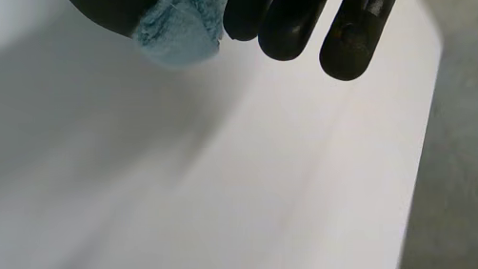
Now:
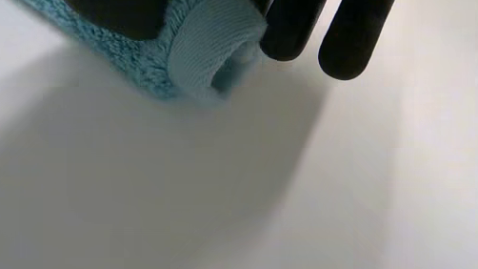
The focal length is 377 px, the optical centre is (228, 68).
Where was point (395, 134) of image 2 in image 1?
[314, 166]
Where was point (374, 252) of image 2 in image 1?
[276, 237]
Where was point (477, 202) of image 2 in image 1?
[349, 216]
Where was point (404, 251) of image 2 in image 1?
[292, 239]
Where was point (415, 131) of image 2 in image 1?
[328, 165]
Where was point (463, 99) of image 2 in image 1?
[373, 143]
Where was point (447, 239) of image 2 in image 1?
[320, 236]
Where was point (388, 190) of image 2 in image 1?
[296, 202]
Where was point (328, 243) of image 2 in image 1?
[252, 228]
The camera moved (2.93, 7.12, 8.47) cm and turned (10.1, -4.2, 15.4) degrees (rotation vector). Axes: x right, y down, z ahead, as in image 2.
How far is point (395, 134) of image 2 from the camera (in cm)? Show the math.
Match in image 1: (314, 166)
Lens distortion: small
With the camera's turn undone = (314, 166) rotated by (-10.1, 4.2, -15.4) degrees = (384, 210)
Parallax in y = 210 - 134 = 76 px
Pixels from centre = 210 - 68 = 142 px
Depth = (focal length * move down - pixels from centre * move ahead) / parallax = (377 * 7.12 - 142 * 8.47) / 76 = (2684.24 - 1202.74) / 76 = 1481.5 / 76 = 19.5 cm
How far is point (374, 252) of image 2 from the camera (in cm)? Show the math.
Match in image 1: (276, 237)
Lens distortion: small
With the camera's turn undone = (276, 237) rotated by (-10.1, 4.2, -15.4) degrees = (369, 302)
Parallax in y = 302 - 252 = 50 px
Pixels from centre = 302 - 68 = 234 px
Depth = (focal length * move down - pixels from centre * move ahead) / parallax = (377 * 7.12 - 234 * 8.47) / 50 = (2684.24 - 1981.98) / 50 = 702.26 / 50 = 14.0 cm
